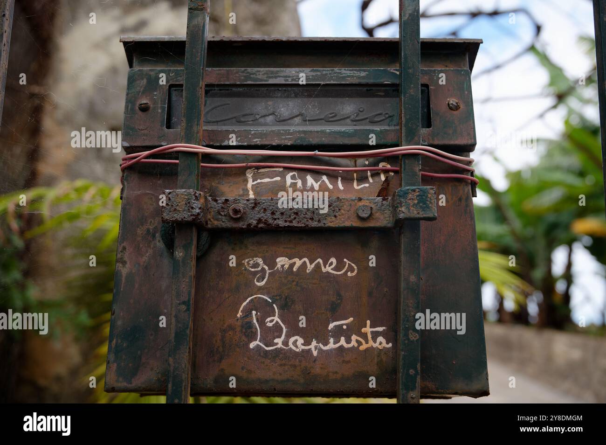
Where along the depth axis is the mailbox roof overhang, counting from the camera? Report lengths in millimetres. Answer in JSON.
Answer: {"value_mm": 501}
How long is it, the mailbox lid? Report lengths in millimetres. Answer in JSON.
Answer: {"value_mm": 246}
Tell which of the rusty hinge plate and the mailbox roof overhang is physically bigger. Answer in JSON.
Answer: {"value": "mailbox roof overhang"}
What's the distance between the mailbox roof overhang near [299, 50] and the rusty hinge plate near [300, 211]? Report lengths in millimetres. Answer in JSON.
Answer: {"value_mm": 125}
Compute the depth of the rusty hinge plate in camera coordinates. Report lengths in millimetres. Answer in JSON.
Answer: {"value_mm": 462}
